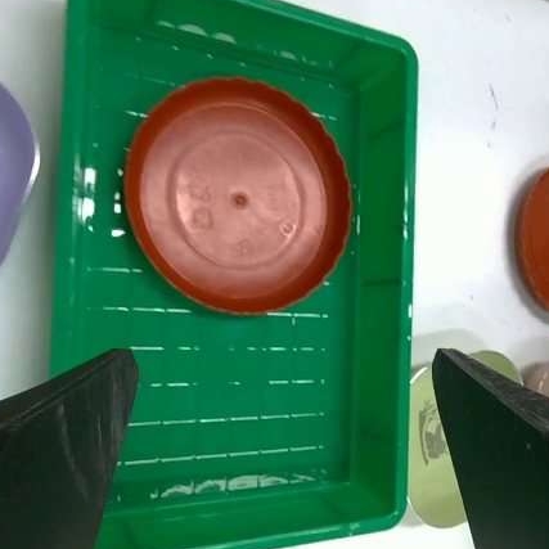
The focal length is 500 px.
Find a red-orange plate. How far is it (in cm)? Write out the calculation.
Pixel: (237, 184)
Endpoints: (153, 110), (323, 280)
Span in the image = √((323 - 153)² + (280 - 110)²) = 240 px
Real span ≈ 17.4 cm
Distance from the camera = focal length × real span / span in the image = 500 × 17.4 / 240 = 36.2 cm
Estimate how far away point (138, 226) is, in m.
0.343
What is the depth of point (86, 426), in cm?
11.7
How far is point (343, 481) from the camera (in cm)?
41.5
